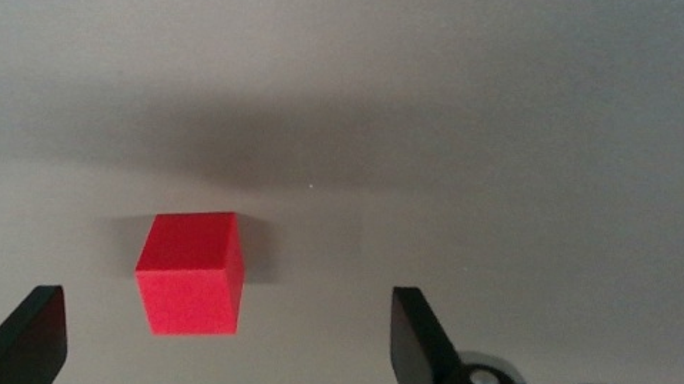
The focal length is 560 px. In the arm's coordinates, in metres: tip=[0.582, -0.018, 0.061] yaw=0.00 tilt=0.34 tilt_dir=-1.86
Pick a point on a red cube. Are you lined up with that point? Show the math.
Red cube: at (192, 263)
Where the gripper would land: (253, 203)
Gap right in the image ≈ -0.020 m
Gap up in the image ≈ -0.008 m
Image right, in the arm's axes = (cos(yaw), sin(yaw)) = (cos(0.00), sin(0.00)) = (1.000, 0.000)
Image up, in the arm's axes = (-sin(yaw), cos(yaw)) = (0.000, 1.000)
Move = gap right · image right + gap up · image up = -0.020 · (1.000, 0.000) + (-0.008) · (0.000, 1.000) = (-0.020, -0.008) m
Goal = tip + move = (0.582, -0.018) + (-0.020, -0.008) = (0.562, -0.026) m
Distance to move = √((-0.020)² + (-0.008)²) = 0.022 m
Lined up (within 0.02 m)? 0.022 ≥ 0.02, so no
